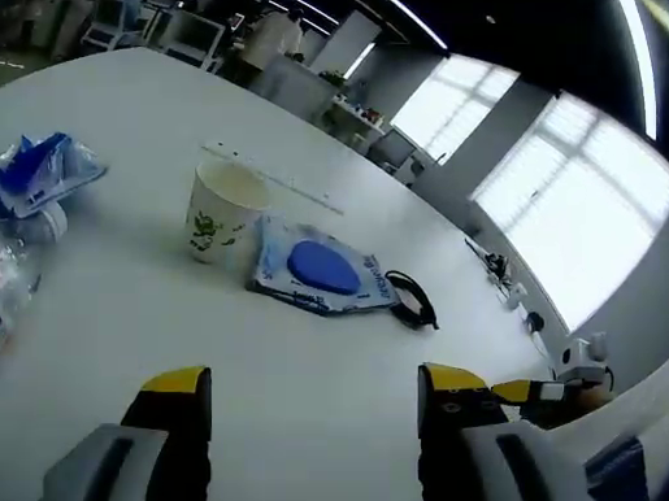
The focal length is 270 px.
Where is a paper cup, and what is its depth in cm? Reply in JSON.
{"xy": [216, 207], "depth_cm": 20.5}
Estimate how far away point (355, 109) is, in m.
3.303
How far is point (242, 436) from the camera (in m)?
0.155
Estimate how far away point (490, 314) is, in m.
0.707
